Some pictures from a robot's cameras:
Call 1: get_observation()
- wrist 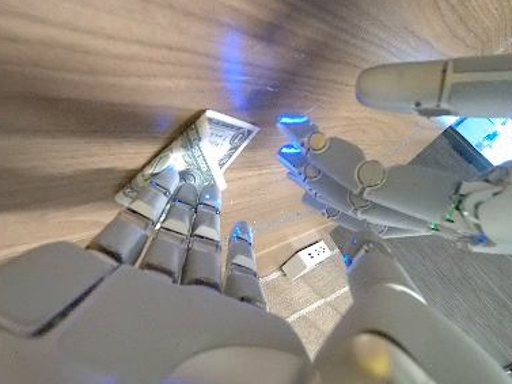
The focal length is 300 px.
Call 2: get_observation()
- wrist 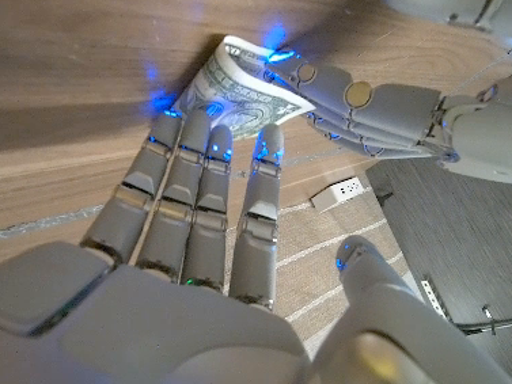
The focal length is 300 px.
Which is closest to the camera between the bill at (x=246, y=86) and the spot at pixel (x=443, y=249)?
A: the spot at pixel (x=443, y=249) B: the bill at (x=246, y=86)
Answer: B
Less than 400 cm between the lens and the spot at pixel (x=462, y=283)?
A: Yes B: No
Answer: A
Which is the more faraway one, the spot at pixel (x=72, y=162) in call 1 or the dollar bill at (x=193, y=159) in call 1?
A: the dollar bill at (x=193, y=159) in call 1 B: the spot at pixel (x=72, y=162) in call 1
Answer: A
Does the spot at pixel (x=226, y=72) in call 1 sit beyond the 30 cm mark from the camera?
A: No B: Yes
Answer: A
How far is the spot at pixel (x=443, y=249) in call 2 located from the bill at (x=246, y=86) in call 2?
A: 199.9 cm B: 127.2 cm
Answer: A
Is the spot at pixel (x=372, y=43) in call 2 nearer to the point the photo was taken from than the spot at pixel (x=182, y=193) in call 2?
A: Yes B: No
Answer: B
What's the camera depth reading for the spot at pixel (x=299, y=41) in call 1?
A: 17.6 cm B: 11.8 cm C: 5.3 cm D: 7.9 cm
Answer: A
